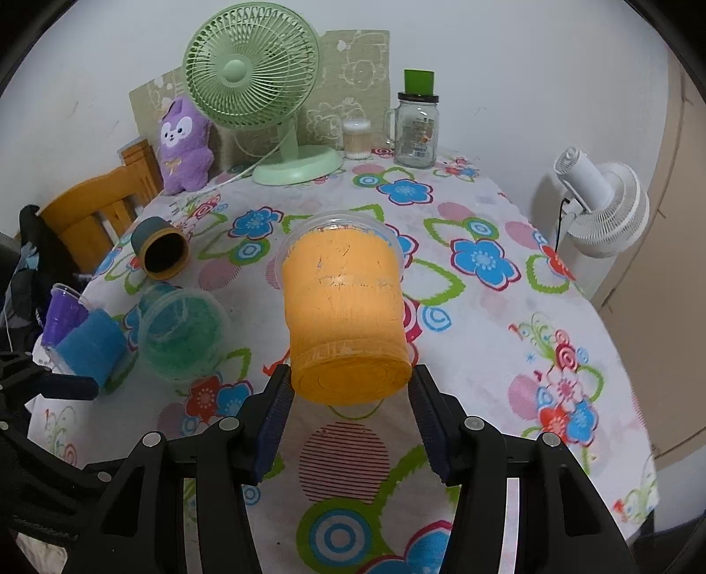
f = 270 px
To pick up the orange cup seen at (347, 316), how wide is it across?
=> 5.4 cm.
Tell me how long the orange cup seen at (347, 316) is, end to end.
=> 9.7 cm.
Work out how far the green desk fan seen at (265, 102) is from the camera's viewpoint.
=> 28.5 cm.
Which one is less deep in the scene, the flowered tablecloth seen at (481, 345) or the orange cup seen at (347, 316)?
=> The orange cup.
